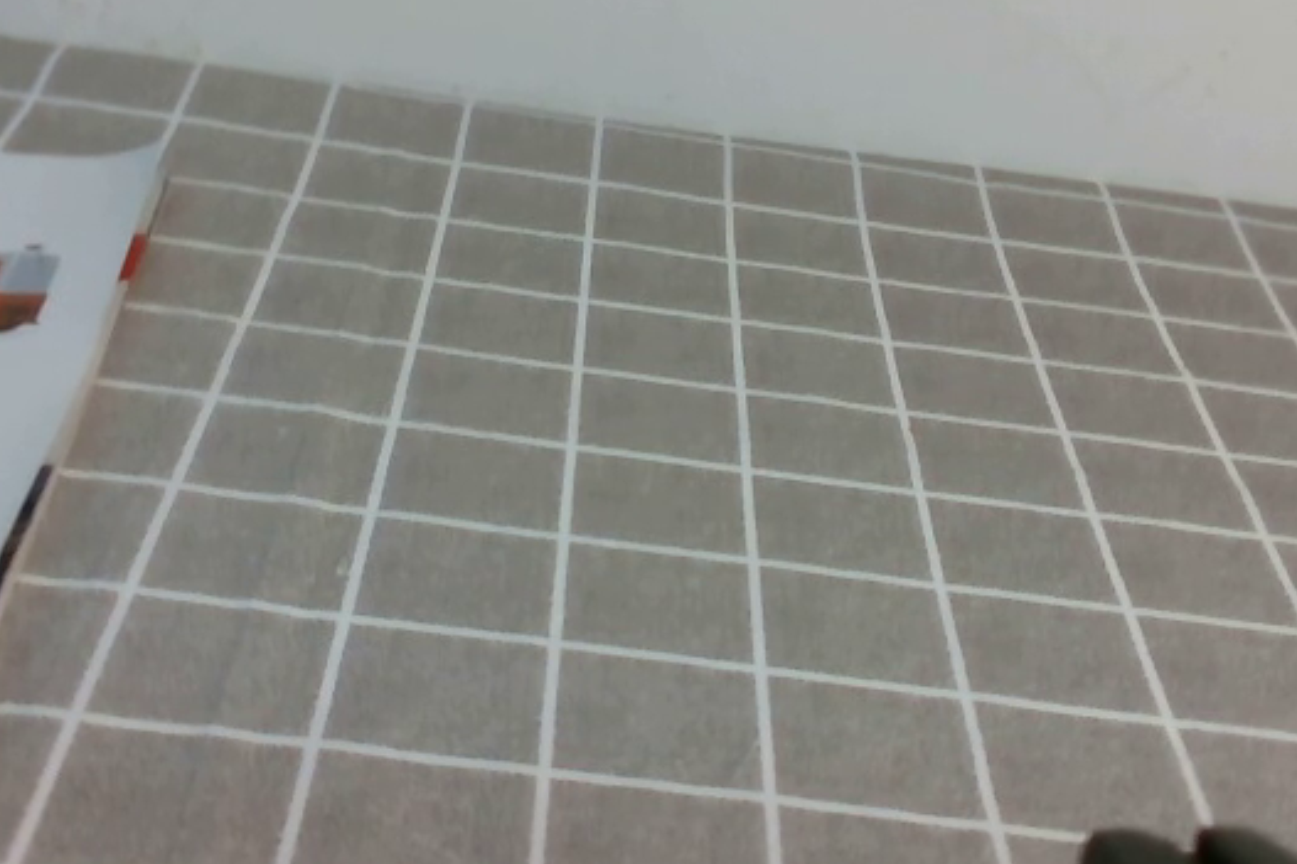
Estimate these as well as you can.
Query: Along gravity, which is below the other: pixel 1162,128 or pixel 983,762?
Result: Pixel 983,762.
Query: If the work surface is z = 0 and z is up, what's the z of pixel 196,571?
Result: 0.0 cm.
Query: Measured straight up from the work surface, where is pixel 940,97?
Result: 2.5 cm.
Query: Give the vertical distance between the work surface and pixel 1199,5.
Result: 7.0 cm.
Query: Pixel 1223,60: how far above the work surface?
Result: 5.2 cm.
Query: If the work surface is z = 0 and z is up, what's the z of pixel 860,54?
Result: 3.7 cm.
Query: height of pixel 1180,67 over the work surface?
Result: 4.8 cm.
